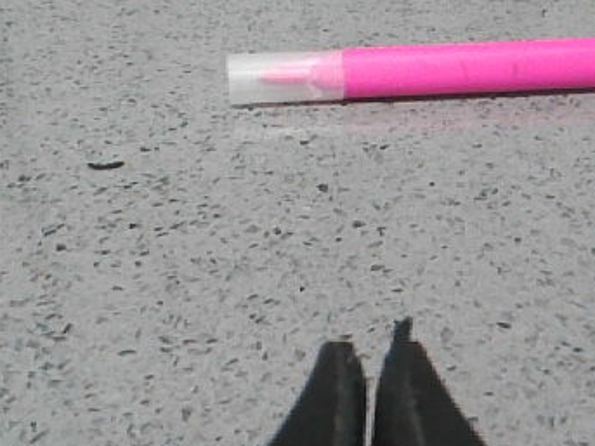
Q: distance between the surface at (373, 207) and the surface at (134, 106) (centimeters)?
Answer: Best guess: 8.9 cm.
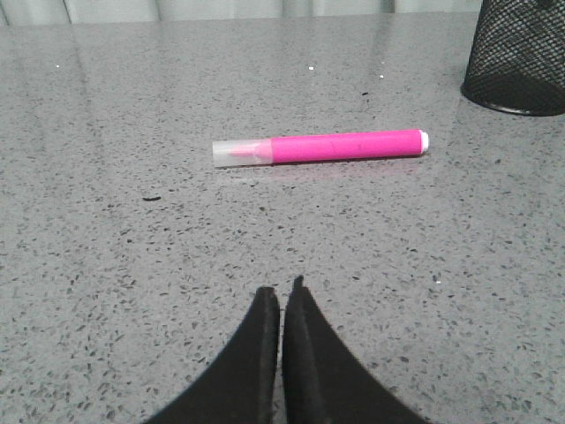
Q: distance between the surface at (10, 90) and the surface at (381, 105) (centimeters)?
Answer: Best guess: 31.0 cm.
